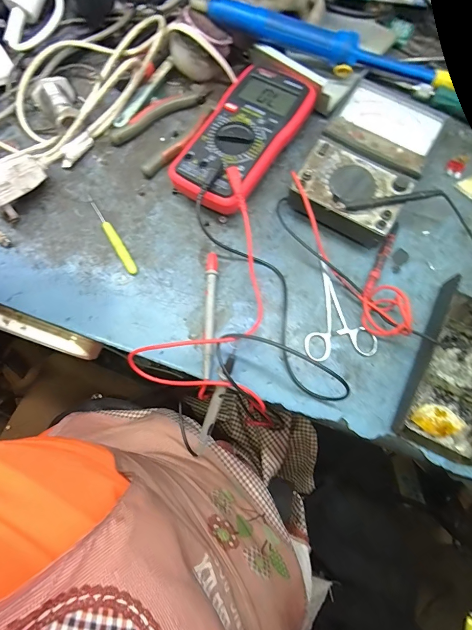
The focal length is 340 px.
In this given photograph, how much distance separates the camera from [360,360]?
0.336 m

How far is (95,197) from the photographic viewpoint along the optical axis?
38.9 cm

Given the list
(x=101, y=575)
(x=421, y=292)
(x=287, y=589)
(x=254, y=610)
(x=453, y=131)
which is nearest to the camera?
(x=101, y=575)

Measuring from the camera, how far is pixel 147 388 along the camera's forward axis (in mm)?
707

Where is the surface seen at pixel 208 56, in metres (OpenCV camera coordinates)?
(-0.032, -0.294, 0.391)

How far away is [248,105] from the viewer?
0.380m

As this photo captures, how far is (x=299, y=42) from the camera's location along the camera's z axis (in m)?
0.392

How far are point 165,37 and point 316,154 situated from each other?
229 mm

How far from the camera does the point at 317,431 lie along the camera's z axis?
46.4cm

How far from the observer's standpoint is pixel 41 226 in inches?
14.95

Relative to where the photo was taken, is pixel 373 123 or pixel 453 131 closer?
pixel 373 123

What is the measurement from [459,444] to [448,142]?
0.339 m

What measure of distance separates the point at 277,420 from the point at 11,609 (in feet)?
1.157

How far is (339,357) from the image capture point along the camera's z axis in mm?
336

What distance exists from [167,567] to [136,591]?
0.027 m

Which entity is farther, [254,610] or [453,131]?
[453,131]

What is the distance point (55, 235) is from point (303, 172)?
274 mm

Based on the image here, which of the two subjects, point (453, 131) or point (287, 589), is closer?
point (287, 589)

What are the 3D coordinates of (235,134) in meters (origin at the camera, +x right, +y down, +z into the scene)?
(-0.001, -0.196, 0.371)

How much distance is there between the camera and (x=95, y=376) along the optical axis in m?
0.691

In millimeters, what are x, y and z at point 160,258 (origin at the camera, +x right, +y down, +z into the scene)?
(-81, -61, 369)

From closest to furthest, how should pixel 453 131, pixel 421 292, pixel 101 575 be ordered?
pixel 101 575, pixel 421 292, pixel 453 131

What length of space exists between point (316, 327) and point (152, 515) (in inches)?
8.51
